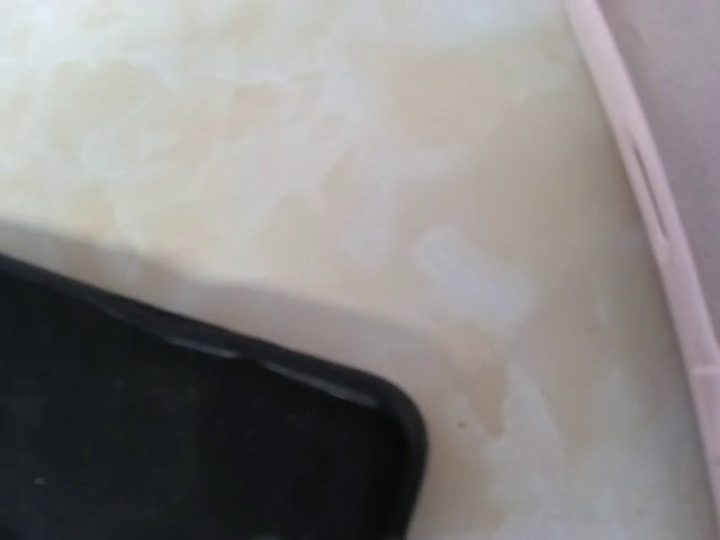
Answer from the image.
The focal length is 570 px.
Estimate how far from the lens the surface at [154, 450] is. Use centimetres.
11.4 centimetres
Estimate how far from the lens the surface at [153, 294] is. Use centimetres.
12.5 centimetres
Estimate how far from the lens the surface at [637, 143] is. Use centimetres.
10.5 centimetres
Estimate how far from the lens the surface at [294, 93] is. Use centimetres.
12.3 centimetres
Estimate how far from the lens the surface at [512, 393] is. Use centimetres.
10.6 centimetres
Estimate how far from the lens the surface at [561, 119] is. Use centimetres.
11.0 centimetres
